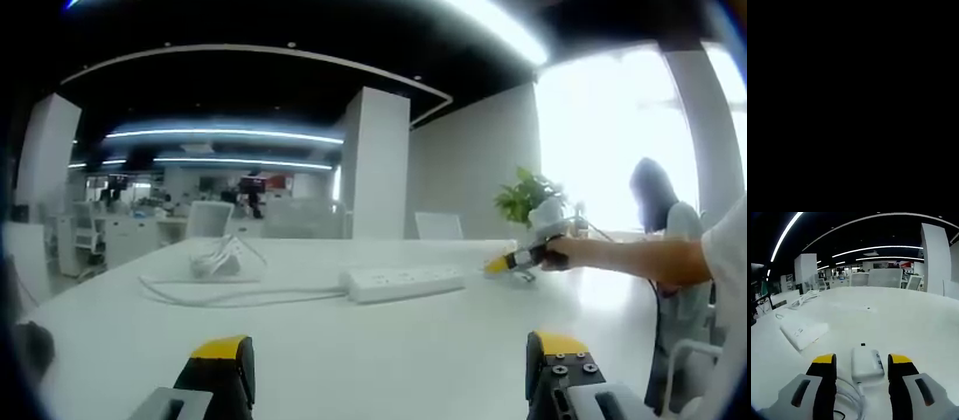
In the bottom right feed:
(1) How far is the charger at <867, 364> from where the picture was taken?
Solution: ~8.7 centimeters.
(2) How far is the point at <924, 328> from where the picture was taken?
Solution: ~18.6 centimeters.
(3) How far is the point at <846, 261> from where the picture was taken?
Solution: ~435.9 centimeters.
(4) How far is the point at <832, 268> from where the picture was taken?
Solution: ~462.1 centimeters.
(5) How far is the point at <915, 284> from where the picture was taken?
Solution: ~126.2 centimeters.
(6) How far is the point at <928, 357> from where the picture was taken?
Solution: ~11.1 centimeters.
